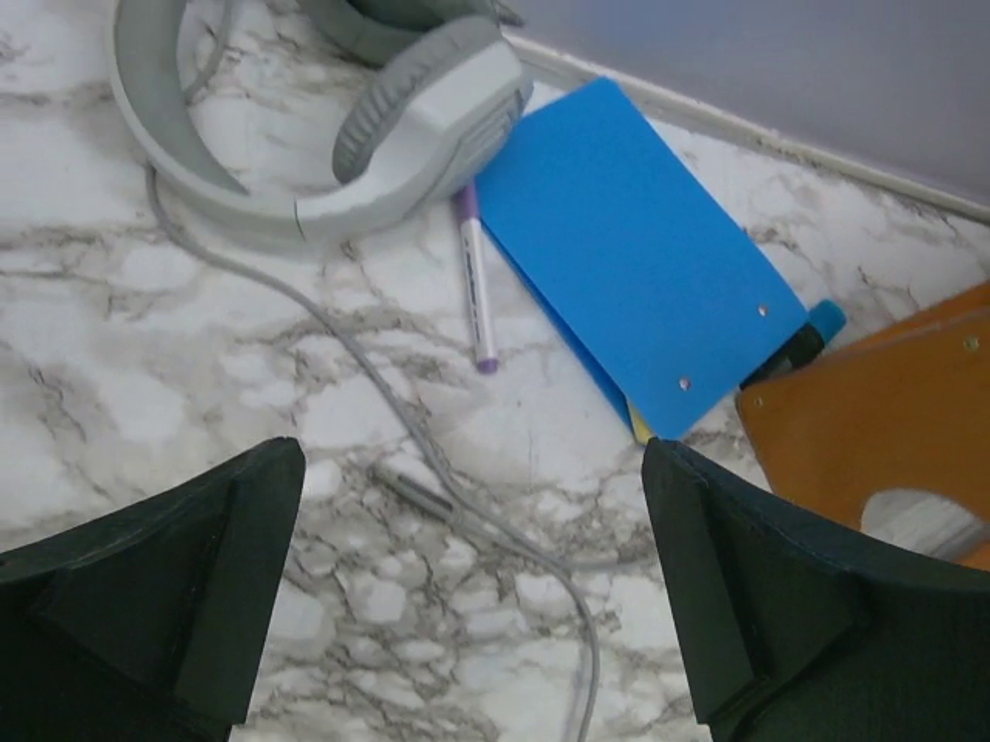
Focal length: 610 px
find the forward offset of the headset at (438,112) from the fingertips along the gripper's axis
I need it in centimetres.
Approximately 19.1 centimetres.
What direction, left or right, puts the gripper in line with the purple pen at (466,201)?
Left.
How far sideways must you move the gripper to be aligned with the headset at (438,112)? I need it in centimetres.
2.1 centimetres to the left.
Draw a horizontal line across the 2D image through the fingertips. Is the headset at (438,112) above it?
Yes.
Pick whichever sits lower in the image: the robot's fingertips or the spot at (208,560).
The spot at (208,560).
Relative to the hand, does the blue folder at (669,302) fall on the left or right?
Right.
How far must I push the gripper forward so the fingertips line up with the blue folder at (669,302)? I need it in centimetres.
Approximately 20.8 centimetres.
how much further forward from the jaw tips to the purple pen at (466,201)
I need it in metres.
Approximately 0.236 metres.
